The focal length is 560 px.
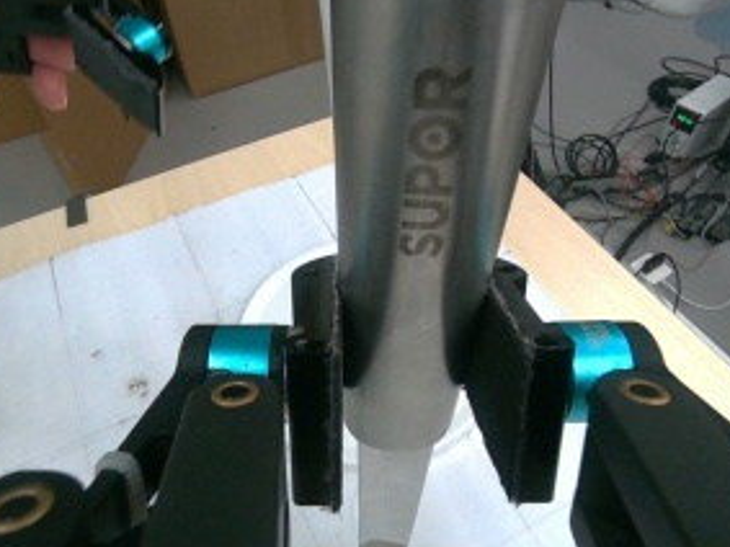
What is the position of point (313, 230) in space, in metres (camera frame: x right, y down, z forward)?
(-0.049, -0.040, 0.531)

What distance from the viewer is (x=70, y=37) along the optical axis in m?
0.18

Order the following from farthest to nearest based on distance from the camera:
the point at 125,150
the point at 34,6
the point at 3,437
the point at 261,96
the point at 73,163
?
the point at 261,96 > the point at 125,150 > the point at 73,163 > the point at 3,437 > the point at 34,6

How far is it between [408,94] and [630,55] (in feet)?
7.08

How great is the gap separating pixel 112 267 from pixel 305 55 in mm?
1586

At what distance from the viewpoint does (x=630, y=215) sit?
1431 millimetres

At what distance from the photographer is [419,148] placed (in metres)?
0.07

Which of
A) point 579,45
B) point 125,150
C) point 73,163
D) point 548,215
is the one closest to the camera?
point 548,215

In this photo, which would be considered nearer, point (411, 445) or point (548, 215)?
point (411, 445)

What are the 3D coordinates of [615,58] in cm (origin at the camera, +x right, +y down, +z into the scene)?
(83.2, -71.8, 189.9)

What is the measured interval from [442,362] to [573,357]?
0.02 m

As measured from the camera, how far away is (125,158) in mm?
1529

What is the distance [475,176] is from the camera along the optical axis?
7.0 cm

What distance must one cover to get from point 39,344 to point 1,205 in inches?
49.46

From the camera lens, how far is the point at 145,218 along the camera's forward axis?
22.33 inches

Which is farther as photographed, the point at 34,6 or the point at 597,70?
the point at 597,70

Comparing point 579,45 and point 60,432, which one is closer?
point 60,432

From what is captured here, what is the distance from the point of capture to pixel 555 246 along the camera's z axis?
1.728 ft

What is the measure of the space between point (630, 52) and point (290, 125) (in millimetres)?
1178

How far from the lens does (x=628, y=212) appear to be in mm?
1436

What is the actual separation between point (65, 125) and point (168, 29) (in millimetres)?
568

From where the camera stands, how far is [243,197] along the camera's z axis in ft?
1.86

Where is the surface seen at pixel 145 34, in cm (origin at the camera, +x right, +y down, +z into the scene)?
(-6.9, -7.5, 17.4)
